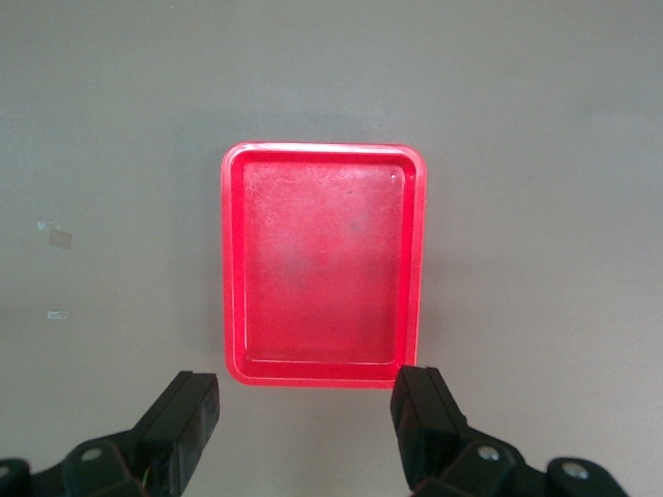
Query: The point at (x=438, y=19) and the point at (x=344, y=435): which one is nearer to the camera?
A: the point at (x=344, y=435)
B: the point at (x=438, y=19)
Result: B
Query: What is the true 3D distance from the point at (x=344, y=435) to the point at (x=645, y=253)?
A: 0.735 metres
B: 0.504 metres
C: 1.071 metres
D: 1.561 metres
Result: B
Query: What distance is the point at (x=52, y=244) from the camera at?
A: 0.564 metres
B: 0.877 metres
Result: A
